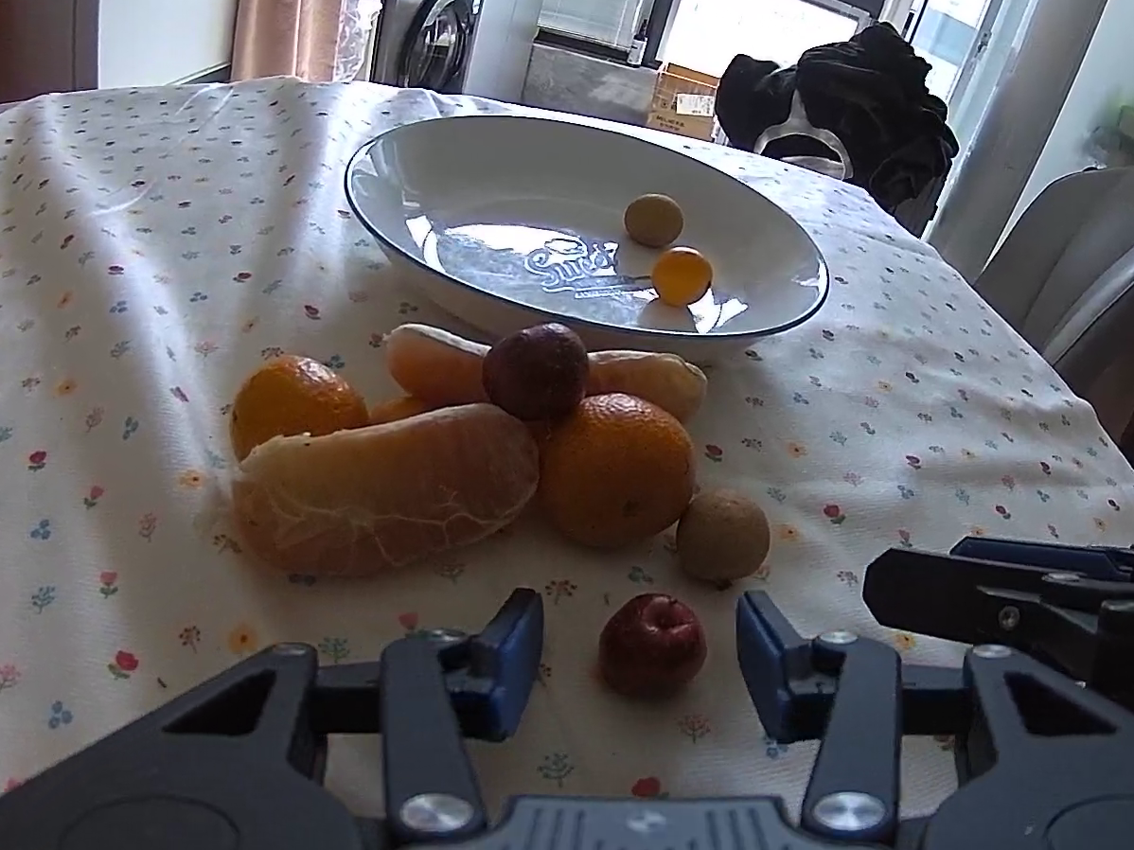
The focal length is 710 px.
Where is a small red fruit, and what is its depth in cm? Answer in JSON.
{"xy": [653, 646], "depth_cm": 15.6}
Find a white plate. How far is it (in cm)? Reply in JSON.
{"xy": [501, 216], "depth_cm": 31.4}
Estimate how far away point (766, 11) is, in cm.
241.4
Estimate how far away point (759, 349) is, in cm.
29.9
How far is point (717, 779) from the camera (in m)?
0.149
